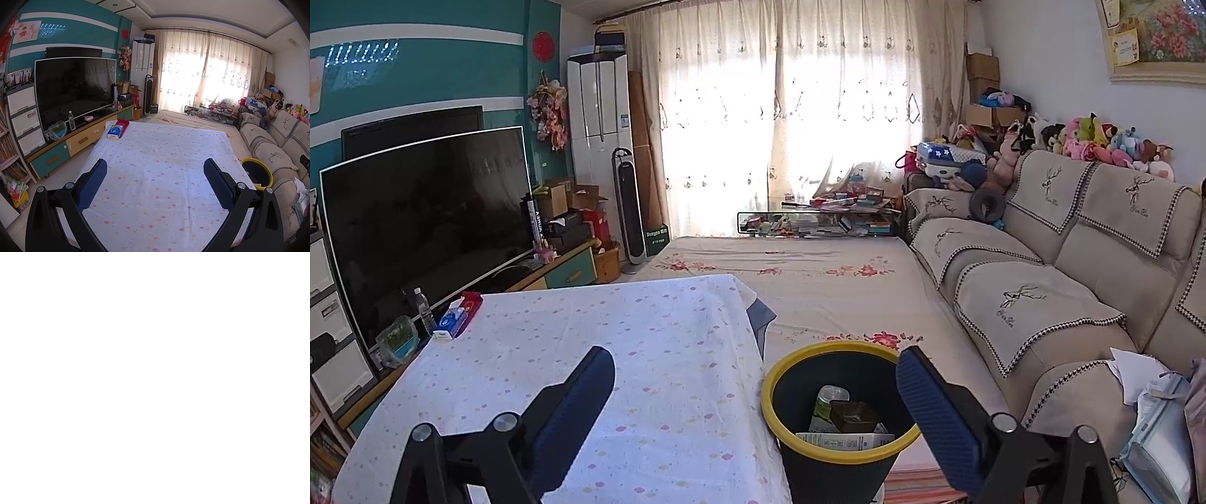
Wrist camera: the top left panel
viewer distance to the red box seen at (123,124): 59.0 centimeters
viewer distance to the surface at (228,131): 195.6 centimeters
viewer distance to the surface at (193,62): 245.6 centimeters
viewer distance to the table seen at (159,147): 47.7 centimeters
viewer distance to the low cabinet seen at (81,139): 129.6 centimeters
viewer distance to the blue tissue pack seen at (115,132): 50.7 centimeters
